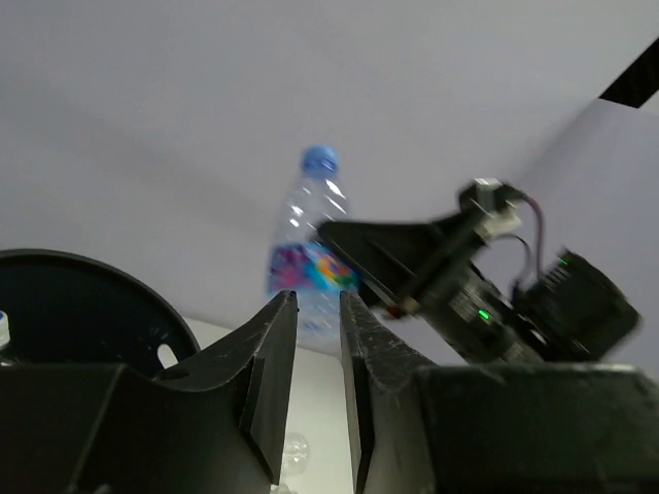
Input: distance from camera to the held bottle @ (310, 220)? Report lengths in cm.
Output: 30.1 cm
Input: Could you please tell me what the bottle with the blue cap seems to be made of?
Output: It seems to be made of clear plastic.
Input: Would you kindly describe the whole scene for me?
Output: A black robotic gripper holds a clear bottle with a blue cap and a colourful label in front of a plain, pale background. The dark fingers of another gripper fill the bottom of the view, and a large black container is on the left. The scene is dimly lit, and a small clear, round object can be seen low down between the fingers.
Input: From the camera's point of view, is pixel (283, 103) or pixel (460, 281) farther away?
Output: Pixel (283, 103)
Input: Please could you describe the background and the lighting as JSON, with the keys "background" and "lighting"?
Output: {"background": "plain pale grey or white surfaces", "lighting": "dim"}
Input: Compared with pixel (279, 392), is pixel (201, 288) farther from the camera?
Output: Yes
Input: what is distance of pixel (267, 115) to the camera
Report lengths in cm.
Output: 64.4 cm
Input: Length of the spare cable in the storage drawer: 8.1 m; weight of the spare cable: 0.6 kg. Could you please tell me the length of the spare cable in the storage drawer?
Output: It is 8.1 m.
